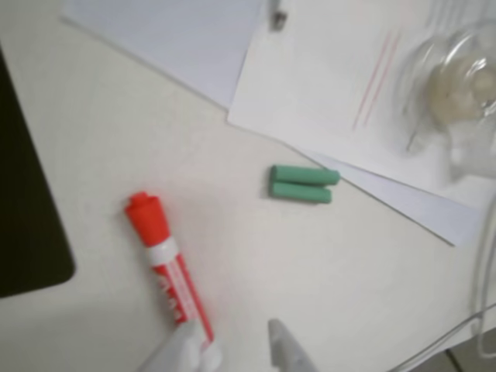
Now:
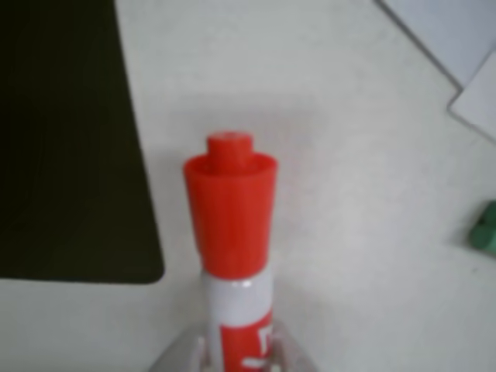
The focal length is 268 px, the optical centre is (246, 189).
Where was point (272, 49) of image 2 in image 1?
[113, 108]
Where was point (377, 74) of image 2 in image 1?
[180, 111]
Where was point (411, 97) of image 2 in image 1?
[204, 121]
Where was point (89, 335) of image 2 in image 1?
[25, 356]
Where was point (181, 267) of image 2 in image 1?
[90, 270]
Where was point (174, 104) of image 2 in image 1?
[57, 150]
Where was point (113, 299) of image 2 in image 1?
[39, 314]
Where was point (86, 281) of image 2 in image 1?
[13, 302]
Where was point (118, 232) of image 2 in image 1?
[32, 251]
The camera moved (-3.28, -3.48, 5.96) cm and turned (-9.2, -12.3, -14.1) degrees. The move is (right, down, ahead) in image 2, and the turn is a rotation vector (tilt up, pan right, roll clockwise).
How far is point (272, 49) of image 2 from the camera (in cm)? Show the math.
In image 1: (113, 108)
Lens distortion: small
With the camera's turn undone = (113, 108) rotated by (9.2, 12.3, 14.1) degrees = (200, 43)
Disparity in x = 200 - 272 = -72 px
Pixels from centre = 200 - 246 = -46 px
Depth = (focal length × move right - pixels from centre × move ahead) / disparity = (268 × (-3.28) - (-46) × 5.96) / (-72) = (-879.04 - (-274.16)) / (-72) = -604.88 / (-72) = 8.4 cm
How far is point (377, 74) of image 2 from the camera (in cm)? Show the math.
In image 1: (180, 111)
Lens distortion: small
With the camera's turn undone = (180, 111) rotated by (9.2, 12.3, 14.1) degrees = (263, 57)
Disparity in x = 263 - 377 = -114 px
Pixels from centre = 263 - 246 = 17 px
Depth = (focal length × move right - pixels from centre × move ahead) / disparity = (268 × (-3.28) - 17 × 5.96) / (-114) = (-879.04 - 101.32) / (-114) = -980.36 / (-114) = 8.6 cm
